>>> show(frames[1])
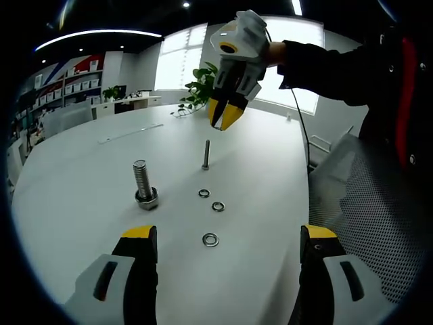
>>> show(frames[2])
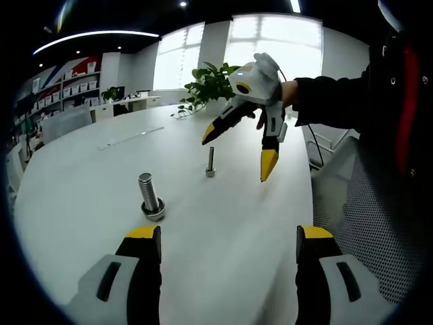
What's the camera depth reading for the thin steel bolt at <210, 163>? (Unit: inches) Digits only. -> 11
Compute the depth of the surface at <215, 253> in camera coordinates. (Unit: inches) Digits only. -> 6
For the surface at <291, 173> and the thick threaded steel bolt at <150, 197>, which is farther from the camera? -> surface at <291, 173>
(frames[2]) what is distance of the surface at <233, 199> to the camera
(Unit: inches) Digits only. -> 10
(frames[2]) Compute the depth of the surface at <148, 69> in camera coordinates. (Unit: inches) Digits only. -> 128
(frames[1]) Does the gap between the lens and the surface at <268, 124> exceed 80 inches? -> No.
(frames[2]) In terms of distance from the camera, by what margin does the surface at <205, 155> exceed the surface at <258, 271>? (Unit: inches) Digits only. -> 10
